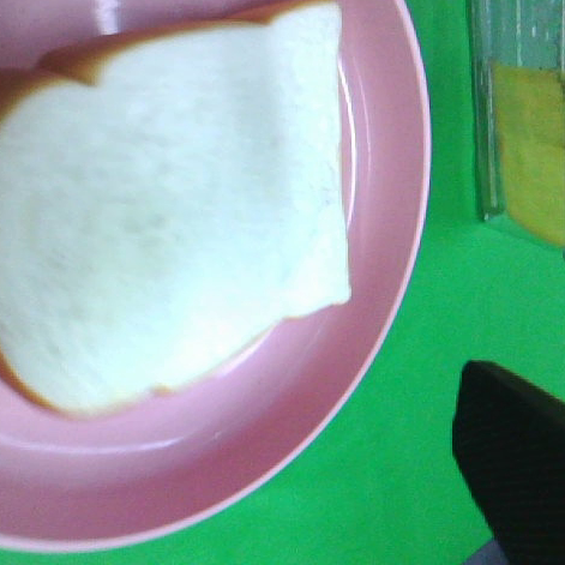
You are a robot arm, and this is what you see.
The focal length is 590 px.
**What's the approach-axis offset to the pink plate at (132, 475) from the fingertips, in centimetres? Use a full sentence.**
The approach depth from the fingertips to the pink plate at (132, 475) is about 6 cm.

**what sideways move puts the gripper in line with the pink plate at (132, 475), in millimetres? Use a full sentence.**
With respect to the gripper tips, the lateral displacement of the pink plate at (132, 475) is 29 mm to the left.

